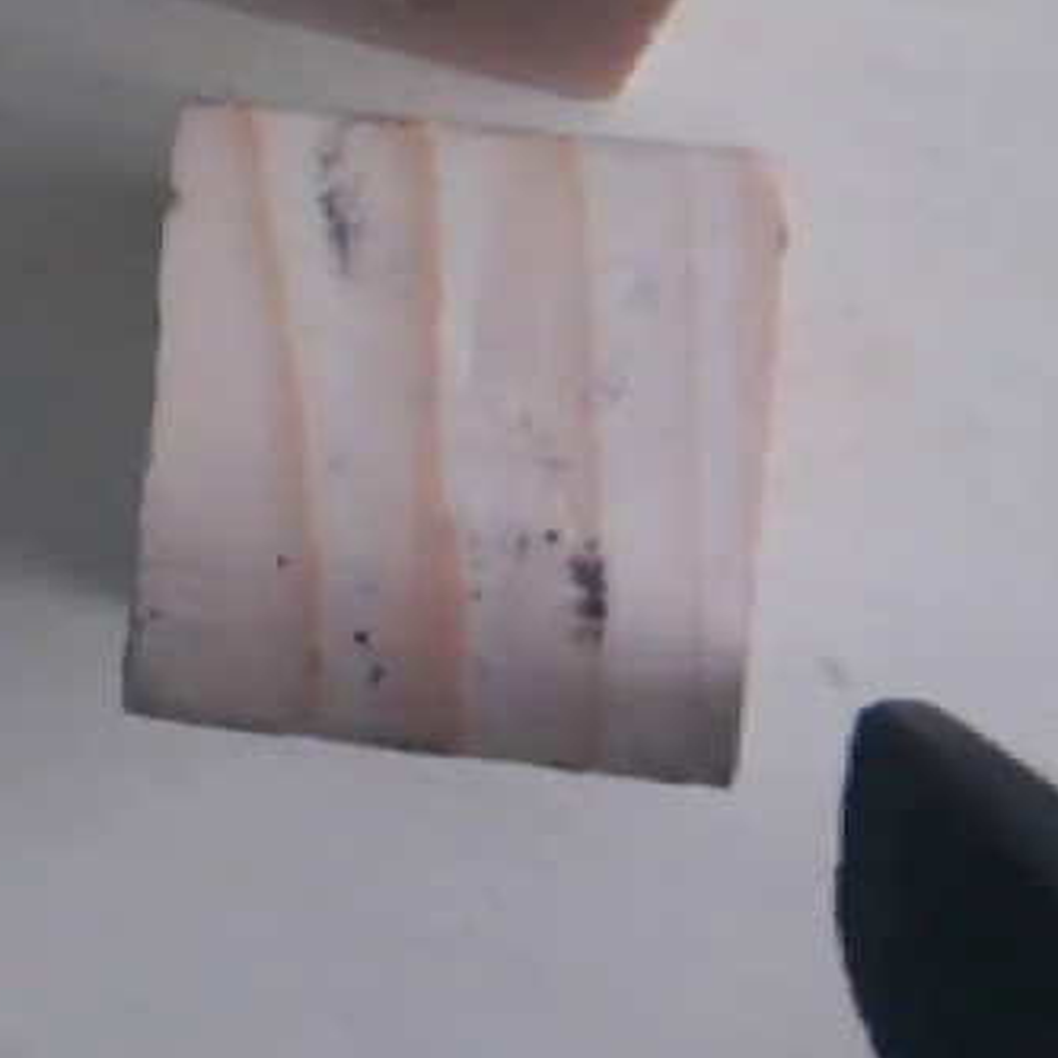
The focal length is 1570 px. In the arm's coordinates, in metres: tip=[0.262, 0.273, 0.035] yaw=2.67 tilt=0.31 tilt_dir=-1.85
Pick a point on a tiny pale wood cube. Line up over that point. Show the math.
Tiny pale wood cube: at (457, 492)
Going straight down, the gripper lands at: (384, 670)
Offset right in the image ≈ 0.006 m
Offset up in the image ≈ 0.026 m
Image right, in the arm's axes = (cos(yaw), sin(yaw)) = (cos(2.67), sin(2.67)) = (-0.891, 0.454)
Image up, in the arm's axes = (-sin(yaw), cos(yaw)) = (-0.454, -0.891)
Move = offset right × image right + offset up × image up = 0.006 × (-0.891, 0.454) + 0.026 × (-0.454, -0.891) = (-0.017, -0.020) m
Goal = tip + move = (0.262, 0.273) + (-0.017, -0.020) = (0.245, 0.253) m
Distance to move = √((-0.017)² + (-0.020)²) = 0.026 m
Lined up before the move (within 0.02 m)? 0.026 ≥ 0.02, so no
